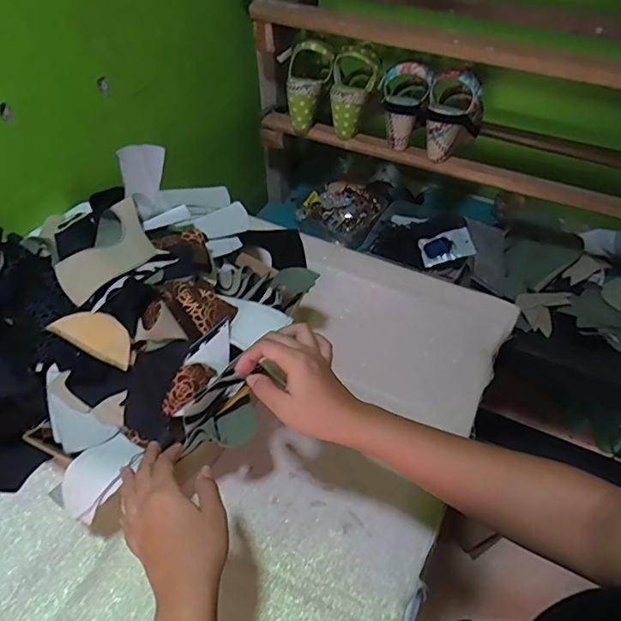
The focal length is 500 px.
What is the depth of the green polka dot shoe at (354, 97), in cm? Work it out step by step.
Edge pixels: (367, 54), (335, 134)
Actual span across the view ~ 14.8 cm
Apparent span = sqrt((367 - 335)**2 + (134 - 54)**2) = 86 px
Depth = focal length * actual span / apparent span = 500 * 14.8 / 86 = 86.0 cm
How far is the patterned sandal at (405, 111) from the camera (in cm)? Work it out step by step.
Edge pixels: (420, 63), (388, 145)
Actual span across the view ~ 14.8 cm
Apparent span = sqrt((420 - 388)**2 + (145 - 63)**2) = 88 px
Depth = focal length * actual span / apparent span = 500 * 14.8 / 88 = 84.1 cm
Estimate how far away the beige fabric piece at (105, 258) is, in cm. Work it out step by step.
Edge pixels: (58, 282), (142, 225)
Actual span across the view ~ 11.9 cm
Apparent span = sqrt((142 - 58)**2 + (282 - 225)**2) = 102 px
Depth = focal length * actual span / apparent span = 500 * 11.9 / 102 = 58.3 cm
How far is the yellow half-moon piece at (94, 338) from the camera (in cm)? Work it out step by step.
Edge pixels: (51, 322), (128, 367)
Actual span across the view ~ 9.8 cm
Apparent span = sqrt((128 - 51)**2 + (367 - 322)**2) = 89 px
Depth = focal length * actual span / apparent span = 500 * 9.8 / 89 = 55.1 cm
